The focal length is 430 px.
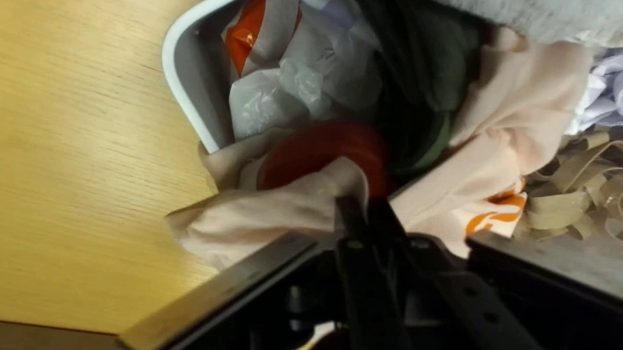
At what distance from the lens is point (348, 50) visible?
20.1 centimetres

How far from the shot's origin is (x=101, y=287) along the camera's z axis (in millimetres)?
411

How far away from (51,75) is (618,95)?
397 mm

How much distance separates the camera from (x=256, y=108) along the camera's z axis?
218 millimetres

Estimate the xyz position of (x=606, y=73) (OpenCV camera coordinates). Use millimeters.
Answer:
(179, -61, 269)

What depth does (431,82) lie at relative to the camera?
0.17 m

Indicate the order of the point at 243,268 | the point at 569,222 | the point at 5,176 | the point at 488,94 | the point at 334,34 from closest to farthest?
the point at 243,268 < the point at 488,94 < the point at 334,34 < the point at 569,222 < the point at 5,176

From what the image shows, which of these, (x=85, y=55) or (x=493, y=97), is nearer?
(x=493, y=97)

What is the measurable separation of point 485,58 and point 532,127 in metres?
0.04

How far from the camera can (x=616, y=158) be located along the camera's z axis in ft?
0.94

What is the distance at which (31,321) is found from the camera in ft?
1.34

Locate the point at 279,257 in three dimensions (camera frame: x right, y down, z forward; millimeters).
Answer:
(-9, 23, 118)

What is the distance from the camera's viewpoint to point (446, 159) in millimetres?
173

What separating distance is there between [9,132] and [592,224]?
1.481 feet

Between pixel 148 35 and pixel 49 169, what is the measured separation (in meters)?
0.15

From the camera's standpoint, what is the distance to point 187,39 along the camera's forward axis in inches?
8.12

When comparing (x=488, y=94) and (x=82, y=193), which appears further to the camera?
(x=82, y=193)
